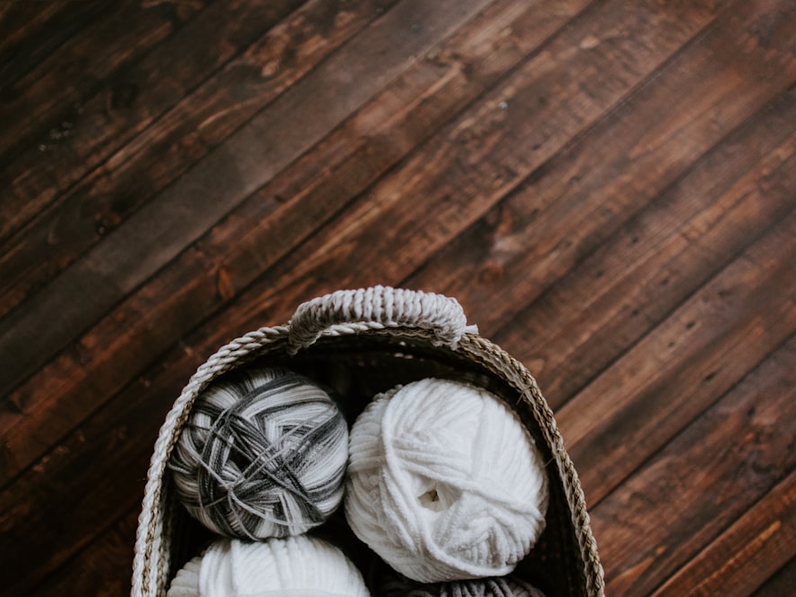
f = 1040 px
The yarn ball @ <445, 482> sits 52 centimetres from the camera.
The picture puts the basket handle @ <377, 315> at a depth of 48 centimetres.
Point <737, 173> sits 69 centimetres from the camera.
Looking at point <312, 435> and point <467, 263>, the camera sits closer to point <312, 435>.
From where the picture was taken, point <688, 414> is about 67 centimetres away.
